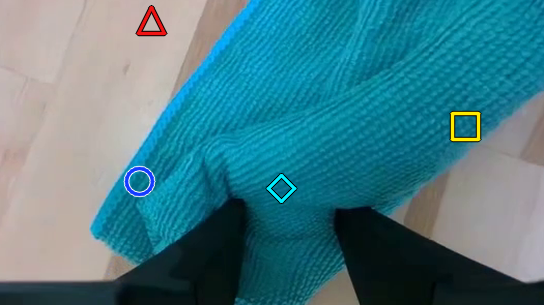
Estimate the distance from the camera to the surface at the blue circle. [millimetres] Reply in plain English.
Close to 98 mm.
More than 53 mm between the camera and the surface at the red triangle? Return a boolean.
True
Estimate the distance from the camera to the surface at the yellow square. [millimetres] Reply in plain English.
Approximately 86 mm.
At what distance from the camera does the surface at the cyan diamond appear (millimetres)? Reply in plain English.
Close to 91 mm.
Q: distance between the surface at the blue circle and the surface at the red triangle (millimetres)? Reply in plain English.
It comes to 49 mm.
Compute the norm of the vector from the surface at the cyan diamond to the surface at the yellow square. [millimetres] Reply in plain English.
Looks like 49 mm.
